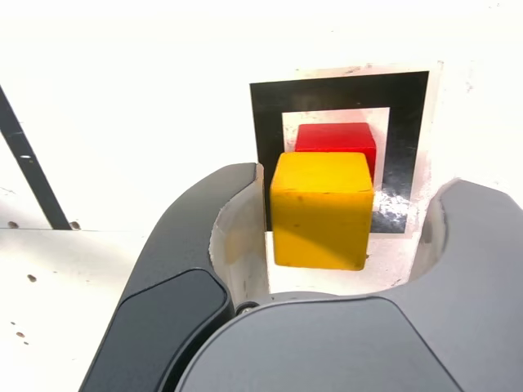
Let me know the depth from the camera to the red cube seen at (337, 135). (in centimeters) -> It's about 17 centimeters away.
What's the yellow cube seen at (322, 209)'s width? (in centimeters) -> Approximately 4 centimeters.
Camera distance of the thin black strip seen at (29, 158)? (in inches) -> Depth: 10 inches.
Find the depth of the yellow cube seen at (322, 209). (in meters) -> Somewhere near 0.13 meters.
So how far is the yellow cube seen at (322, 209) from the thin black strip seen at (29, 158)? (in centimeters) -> The distance is about 23 centimeters.
